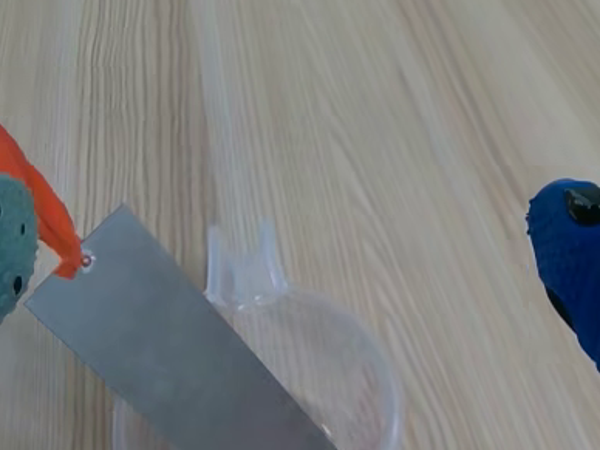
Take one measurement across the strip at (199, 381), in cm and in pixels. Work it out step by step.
Actual size ≈ 4.2 cm
Edges: (152, 426), (243, 340)
Apparent size = sqrt((243 - 152)^2 + (426 - 340)^2) = 125 px
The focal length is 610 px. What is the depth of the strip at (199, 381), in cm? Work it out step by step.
Depth = focal length * actual size / apparent size = 610 * 4.2 / 125 = 20.5 cm
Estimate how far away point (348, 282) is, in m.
0.327
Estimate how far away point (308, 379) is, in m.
0.292
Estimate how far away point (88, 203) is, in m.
0.346
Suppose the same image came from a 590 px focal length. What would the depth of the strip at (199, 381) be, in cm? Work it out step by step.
Depth = focal length * actual size / apparent size = 590 * 4.2 / 125 = 19.8 cm
